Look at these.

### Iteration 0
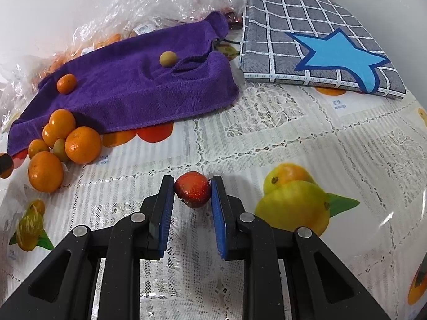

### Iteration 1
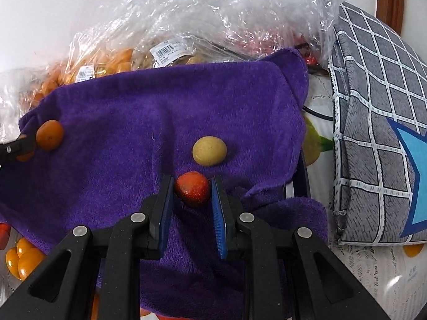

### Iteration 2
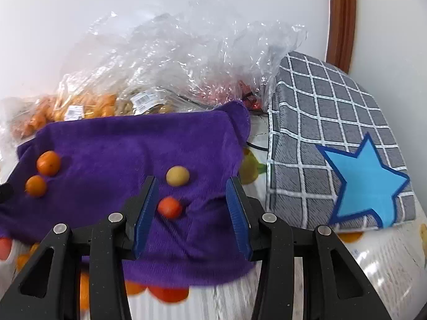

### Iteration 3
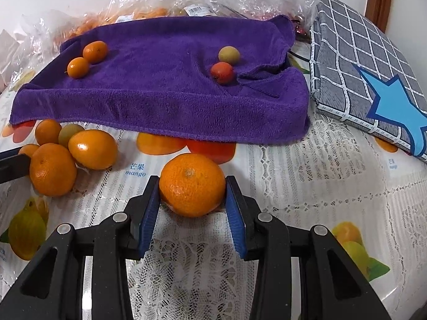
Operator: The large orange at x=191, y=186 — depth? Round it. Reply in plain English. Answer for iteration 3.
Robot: 10 centimetres from the camera.
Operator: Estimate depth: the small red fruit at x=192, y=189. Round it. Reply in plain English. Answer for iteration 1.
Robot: That's 11 centimetres.
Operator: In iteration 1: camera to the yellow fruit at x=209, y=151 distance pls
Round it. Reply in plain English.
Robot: Looks like 14 centimetres.
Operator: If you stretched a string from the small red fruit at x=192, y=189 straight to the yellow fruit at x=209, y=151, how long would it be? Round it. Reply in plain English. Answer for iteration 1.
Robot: Straight line: 4 centimetres.
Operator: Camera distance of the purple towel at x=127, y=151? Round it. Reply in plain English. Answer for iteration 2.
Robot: 26 centimetres.
